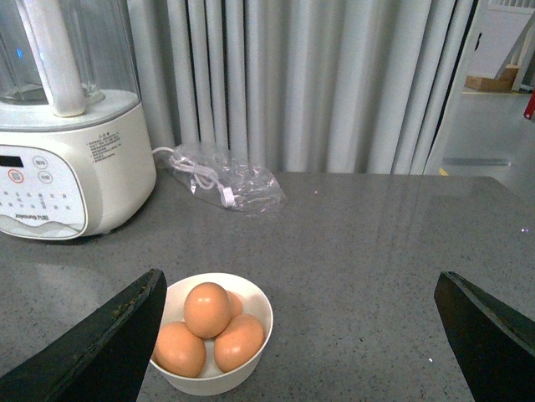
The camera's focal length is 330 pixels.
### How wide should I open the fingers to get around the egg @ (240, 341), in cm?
3.3 cm

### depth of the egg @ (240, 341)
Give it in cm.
28.8 cm

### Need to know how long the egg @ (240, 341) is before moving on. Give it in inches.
2.0 in

